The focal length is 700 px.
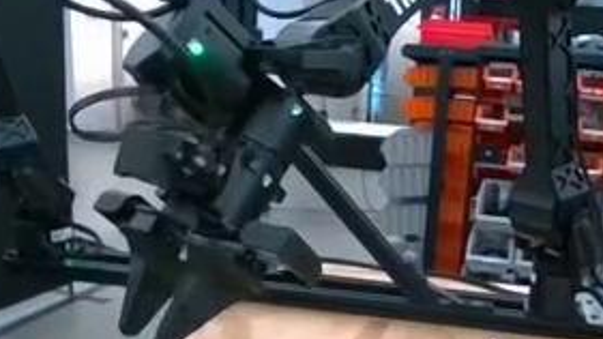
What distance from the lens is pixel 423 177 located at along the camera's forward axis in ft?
8.715

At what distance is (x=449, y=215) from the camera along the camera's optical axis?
8.318 ft

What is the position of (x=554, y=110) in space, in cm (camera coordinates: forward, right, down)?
(66.6, 24.8, -5.9)

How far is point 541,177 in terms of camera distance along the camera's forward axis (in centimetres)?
68.3

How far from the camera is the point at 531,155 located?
2.263ft

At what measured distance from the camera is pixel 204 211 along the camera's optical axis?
0.482m

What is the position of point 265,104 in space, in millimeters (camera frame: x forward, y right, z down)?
(517, -23, -45)

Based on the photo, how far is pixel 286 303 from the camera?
78.0cm

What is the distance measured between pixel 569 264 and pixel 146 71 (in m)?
0.460

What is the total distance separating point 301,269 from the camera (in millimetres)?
460

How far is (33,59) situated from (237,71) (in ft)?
8.783

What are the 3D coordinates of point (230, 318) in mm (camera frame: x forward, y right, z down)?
(733, -71, 155)

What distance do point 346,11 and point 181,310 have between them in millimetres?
245

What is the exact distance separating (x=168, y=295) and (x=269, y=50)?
185 millimetres

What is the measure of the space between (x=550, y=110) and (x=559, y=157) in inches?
1.93

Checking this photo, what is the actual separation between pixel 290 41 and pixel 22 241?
1.604ft

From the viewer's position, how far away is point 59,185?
2.808 ft

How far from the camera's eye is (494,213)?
2.324 metres
